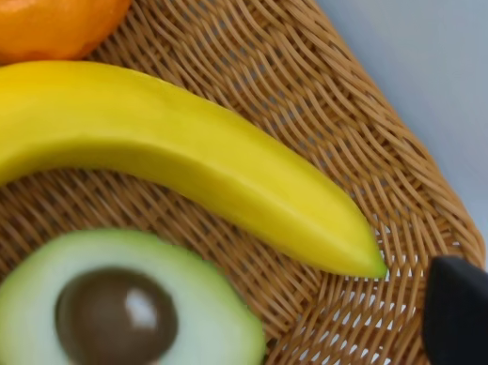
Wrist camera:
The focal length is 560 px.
(1) Robot: what's my move to the banana at 121,140 in my own frame, on all axes (inches)? Return JSON. Use signs: + is left and up and forward.
Solution: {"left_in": 1.0, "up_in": 0.2, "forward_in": 2.7}
